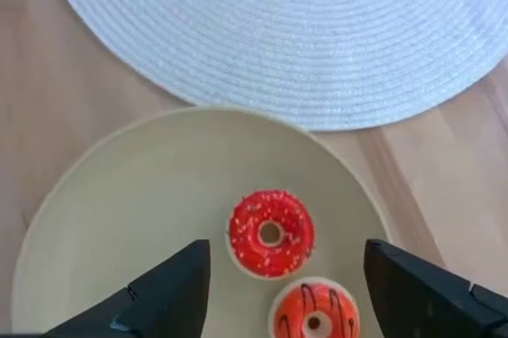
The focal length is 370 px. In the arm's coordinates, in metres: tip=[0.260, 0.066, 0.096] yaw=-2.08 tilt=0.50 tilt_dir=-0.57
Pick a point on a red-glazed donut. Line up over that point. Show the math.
Red-glazed donut: pixel (271, 233)
Going straight down, the gripper lands at: (275, 255)
Offset right in the image ≈ -0.002 m
Offset up in the image ≈ 0.012 m
Image right, in the arm's axes = (cos(yaw), sin(yaw)) = (cos(-2.08), sin(-2.08)) = (-0.487, -0.873)
Image up, in the arm's axes = (-sin(yaw), cos(yaw)) = (0.873, -0.487)
Move = offset right × image right + offset up × image up = -0.002 × (-0.487, -0.873) + 0.012 × (0.873, -0.487) = (0.011, -0.004) m
New position = tip + move = (0.260, 0.066) + (0.011, -0.004) = (0.271, 0.062) m
Distance to move = √(0.011² + (-0.004)²) = 0.012 m
Lined up before moving (within 0.02 m)? 0.012 < 0.02, so yes
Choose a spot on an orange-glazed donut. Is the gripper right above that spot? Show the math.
Orange-glazed donut: pixel (313, 320)
Going straight down, the gripper lands at: (275, 255)
Offset right in the image ≈ 0.020 m
Offset up in the image ≈ -0.032 m
Image right, in the arm's axes = (cos(yaw), sin(yaw)) = (cos(-2.08), sin(-2.08)) = (-0.487, -0.873)
Image up, in the arm's axes = (-sin(yaw), cos(yaw)) = (0.873, -0.487)
Move = offset right × image right + offset up × image up = 0.020 × (-0.487, -0.873) + (-0.032) × (0.873, -0.487) = (-0.038, -0.002) m
New position = tip + move = (0.260, 0.066) + (-0.038, -0.002) = (0.222, 0.064) m
Distance to move = √((-0.038)² + (-0.002)²) = 0.038 m
Lined up (within 0.02 m)? 0.038 ≥ 0.02, so no
